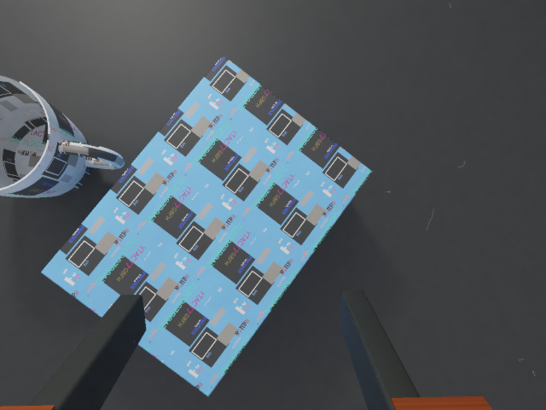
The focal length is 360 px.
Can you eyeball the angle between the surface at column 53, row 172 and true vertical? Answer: 2 deg
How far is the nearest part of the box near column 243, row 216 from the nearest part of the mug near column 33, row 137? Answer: 1.9 cm
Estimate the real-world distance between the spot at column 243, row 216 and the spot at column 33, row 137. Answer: 21.9 cm
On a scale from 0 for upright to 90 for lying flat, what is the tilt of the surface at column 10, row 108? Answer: 5 deg
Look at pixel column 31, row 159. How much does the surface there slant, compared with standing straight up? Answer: 90 deg
